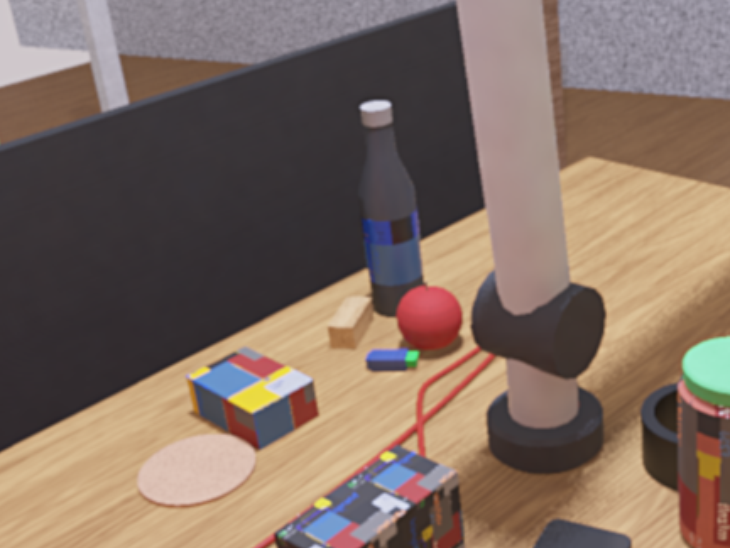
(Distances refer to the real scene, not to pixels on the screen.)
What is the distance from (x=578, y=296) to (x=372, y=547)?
26.0 centimetres

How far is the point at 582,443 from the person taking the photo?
92.3 cm

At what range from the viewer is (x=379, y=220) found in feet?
3.836

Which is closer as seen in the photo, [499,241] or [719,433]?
[719,433]

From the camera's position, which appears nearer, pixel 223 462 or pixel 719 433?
pixel 719 433

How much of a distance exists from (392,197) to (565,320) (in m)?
0.334

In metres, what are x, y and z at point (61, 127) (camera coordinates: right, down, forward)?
(-0.325, -0.158, 1.236)

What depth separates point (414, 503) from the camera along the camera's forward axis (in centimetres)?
79.6

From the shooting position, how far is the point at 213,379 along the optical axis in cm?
106.5

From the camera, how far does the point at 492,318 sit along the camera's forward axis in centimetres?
90.7

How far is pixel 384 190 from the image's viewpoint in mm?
1157

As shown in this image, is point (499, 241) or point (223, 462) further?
point (223, 462)

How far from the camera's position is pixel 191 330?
140.7 centimetres

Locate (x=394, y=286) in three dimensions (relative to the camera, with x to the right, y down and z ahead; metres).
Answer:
(0.032, 0.014, 1.201)

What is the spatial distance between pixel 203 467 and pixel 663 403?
1.330 feet

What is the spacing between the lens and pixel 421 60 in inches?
61.23

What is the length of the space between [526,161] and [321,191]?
2.282ft
